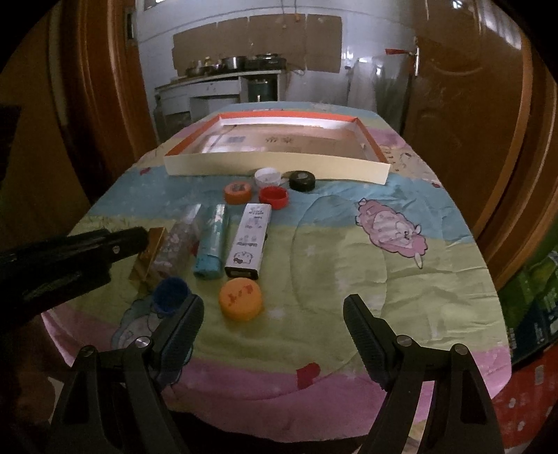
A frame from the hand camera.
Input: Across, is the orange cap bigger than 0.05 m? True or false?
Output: False
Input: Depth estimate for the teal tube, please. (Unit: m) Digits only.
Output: 0.170
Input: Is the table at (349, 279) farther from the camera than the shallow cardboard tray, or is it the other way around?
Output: shallow cardboard tray
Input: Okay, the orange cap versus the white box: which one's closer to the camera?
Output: orange cap
